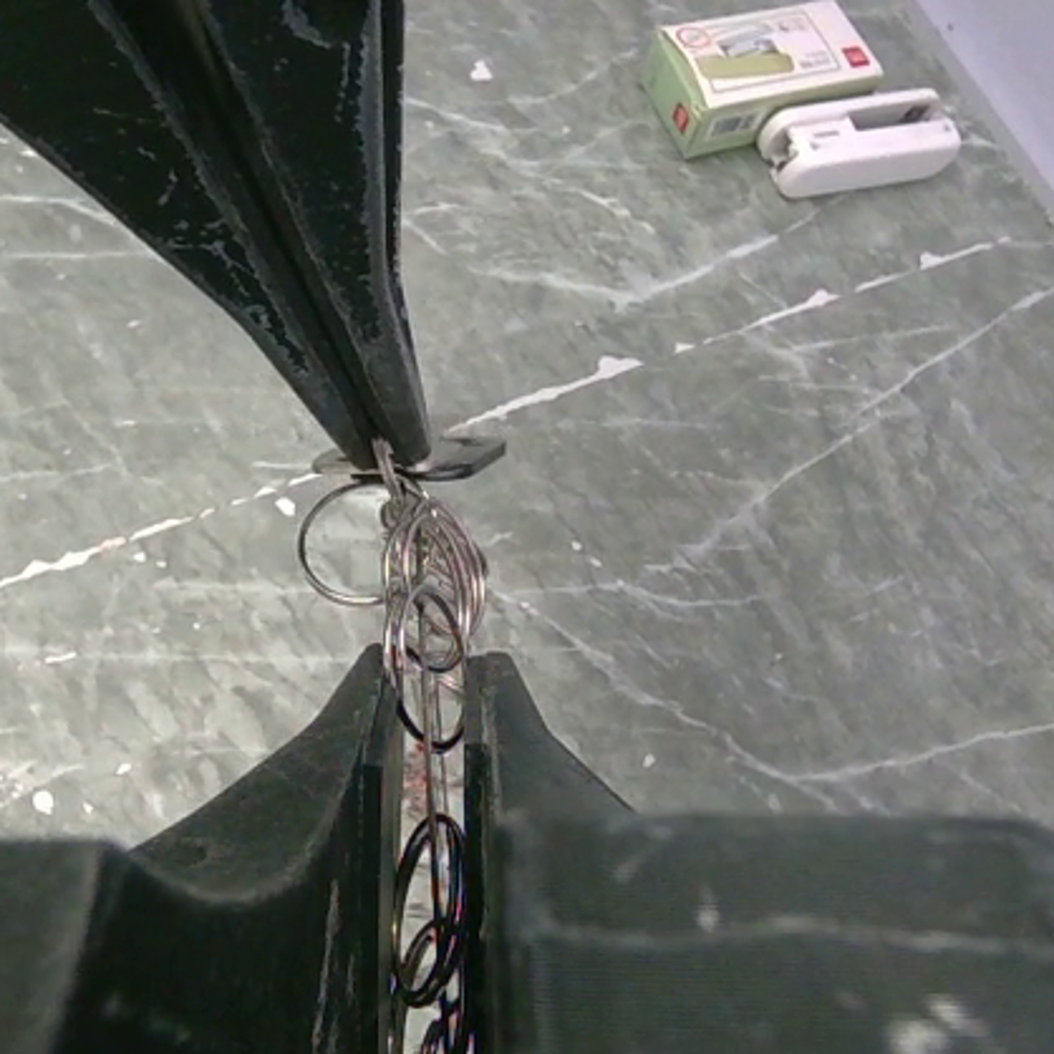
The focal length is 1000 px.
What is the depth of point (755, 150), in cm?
51.9
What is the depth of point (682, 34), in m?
0.489
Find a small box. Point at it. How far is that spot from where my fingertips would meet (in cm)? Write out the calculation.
Where the fingertips would meet: at (464, 660), depth ≈ 14.9 cm
Small box: at (722, 74), depth ≈ 48.3 cm
Ahead = object depth - fingertip depth = 48.3 - 14.9 = 33.4 cm
Right of the fingertips ≈ 11.9 cm
Down from the fingertips ≈ -24.9 cm
Straight-line distance = sqrt(ahead^2 + right^2 + down^2) = sqrt(33.4^2 + 11.9^2 + (-24.9)^2) = 43.3 cm
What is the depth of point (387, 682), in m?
0.130
